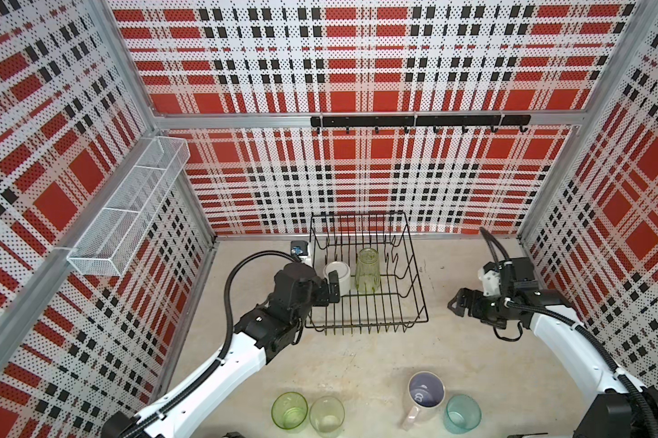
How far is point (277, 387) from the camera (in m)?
0.892
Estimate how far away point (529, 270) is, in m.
0.664
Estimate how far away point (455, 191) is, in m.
1.150
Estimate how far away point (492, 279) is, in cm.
79.7
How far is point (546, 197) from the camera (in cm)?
109.6
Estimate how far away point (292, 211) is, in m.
1.208
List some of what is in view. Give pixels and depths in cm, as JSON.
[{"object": "pale green glass cup", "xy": [327, 408], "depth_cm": 73.9}, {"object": "green glass cup", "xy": [290, 410], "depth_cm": 83.1}]
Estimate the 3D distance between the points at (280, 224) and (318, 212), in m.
0.158
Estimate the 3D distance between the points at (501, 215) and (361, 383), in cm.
79.4
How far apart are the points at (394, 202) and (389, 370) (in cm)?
59.4
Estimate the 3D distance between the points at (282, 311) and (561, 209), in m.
0.969
